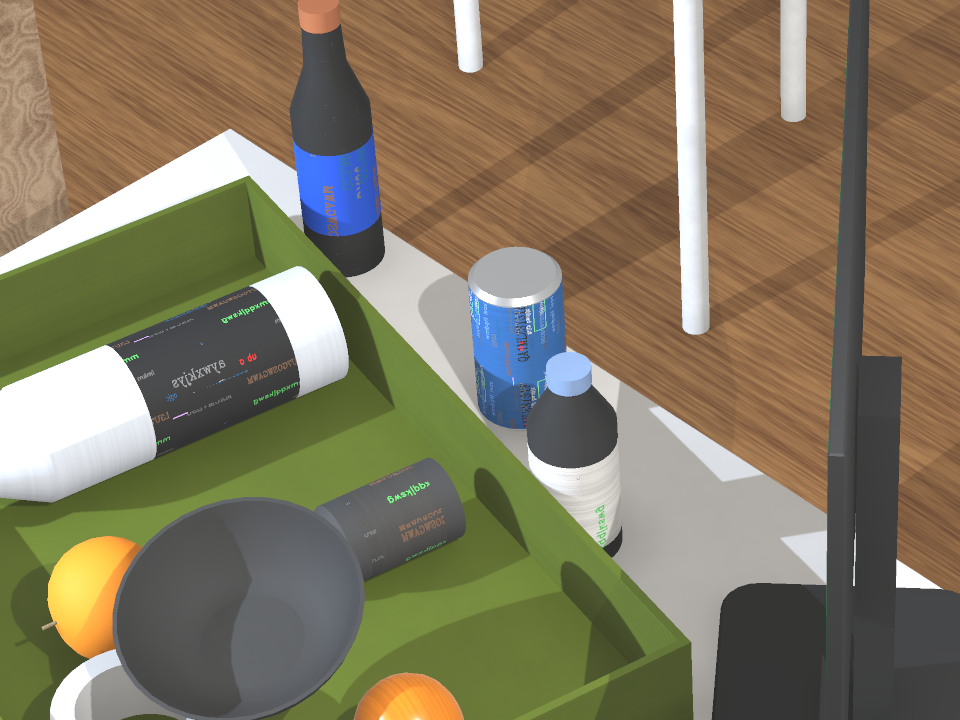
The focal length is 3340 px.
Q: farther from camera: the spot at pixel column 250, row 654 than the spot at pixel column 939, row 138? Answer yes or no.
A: No
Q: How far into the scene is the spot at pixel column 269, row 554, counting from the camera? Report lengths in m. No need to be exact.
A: 2.2 metres
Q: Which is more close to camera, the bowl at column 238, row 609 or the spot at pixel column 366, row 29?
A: The bowl at column 238, row 609
